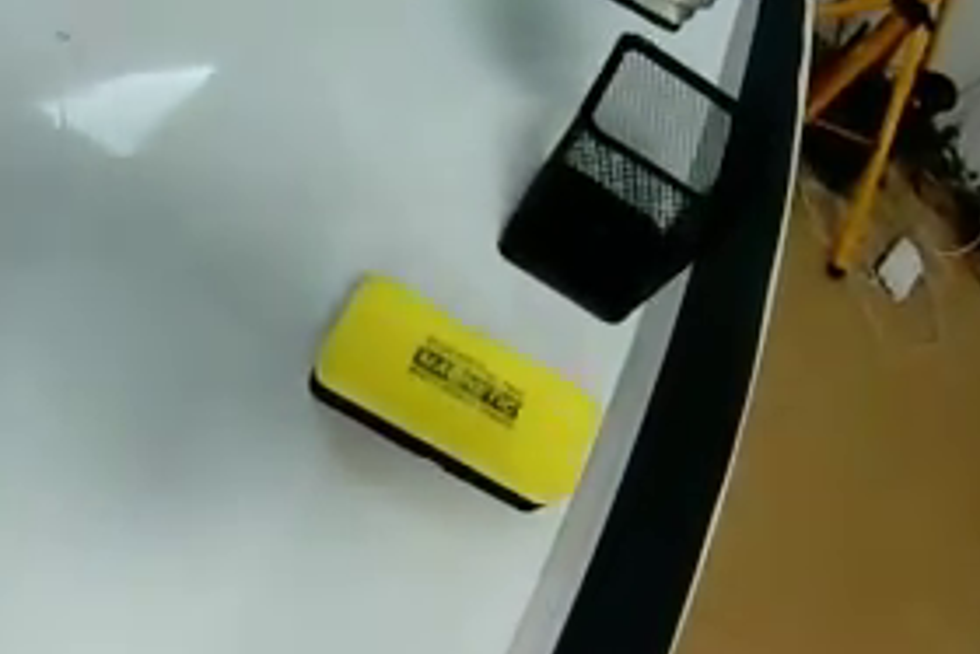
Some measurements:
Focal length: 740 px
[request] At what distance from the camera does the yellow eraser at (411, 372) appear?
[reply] Estimated at 27.9 cm.
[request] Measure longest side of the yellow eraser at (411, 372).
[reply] around 11.1 cm
